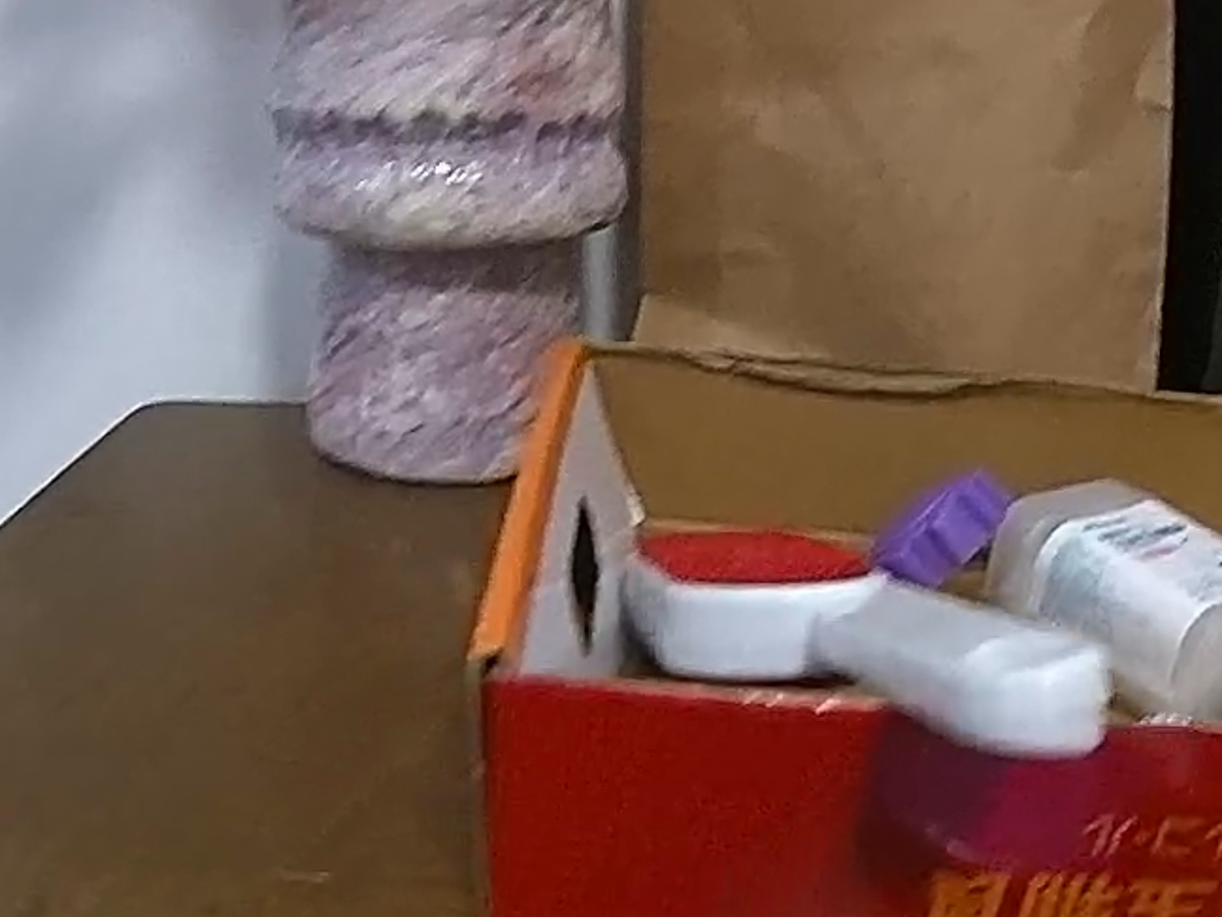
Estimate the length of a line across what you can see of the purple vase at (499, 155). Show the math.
True size ≈ 12.3 cm
Edges: (277, 161), (622, 152)
Size in pixels = √((622 − 277)² + (161 − 152)²) = 345 px
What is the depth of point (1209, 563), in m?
0.368
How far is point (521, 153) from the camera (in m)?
0.454
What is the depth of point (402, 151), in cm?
44.9
